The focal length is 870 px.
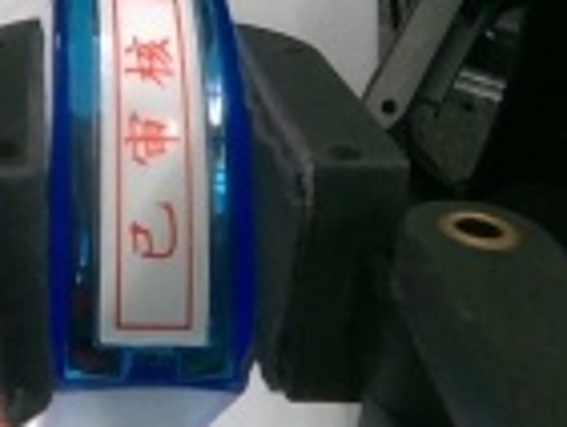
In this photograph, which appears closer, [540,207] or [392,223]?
[392,223]

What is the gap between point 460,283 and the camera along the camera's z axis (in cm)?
7.7

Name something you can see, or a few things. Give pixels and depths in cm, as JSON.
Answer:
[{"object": "blue stamp", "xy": [146, 199], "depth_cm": 9.6}]

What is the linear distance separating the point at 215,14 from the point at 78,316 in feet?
0.132

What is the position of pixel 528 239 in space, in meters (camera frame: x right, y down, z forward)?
(0.021, 0.002, 0.085)

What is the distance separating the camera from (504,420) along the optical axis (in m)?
0.065

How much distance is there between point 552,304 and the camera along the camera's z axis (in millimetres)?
76

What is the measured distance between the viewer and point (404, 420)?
0.087 metres

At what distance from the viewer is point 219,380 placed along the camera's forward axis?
0.099m

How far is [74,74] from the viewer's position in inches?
3.88

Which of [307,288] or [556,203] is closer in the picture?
[307,288]

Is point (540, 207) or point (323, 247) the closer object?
point (323, 247)

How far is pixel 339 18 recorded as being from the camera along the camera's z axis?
0.405m

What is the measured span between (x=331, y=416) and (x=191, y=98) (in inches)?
7.62

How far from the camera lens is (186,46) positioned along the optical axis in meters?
0.103

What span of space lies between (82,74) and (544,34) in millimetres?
379

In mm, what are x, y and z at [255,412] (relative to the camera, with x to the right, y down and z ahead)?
(-9, 59, 268)

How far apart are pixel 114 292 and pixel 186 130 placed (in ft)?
0.065
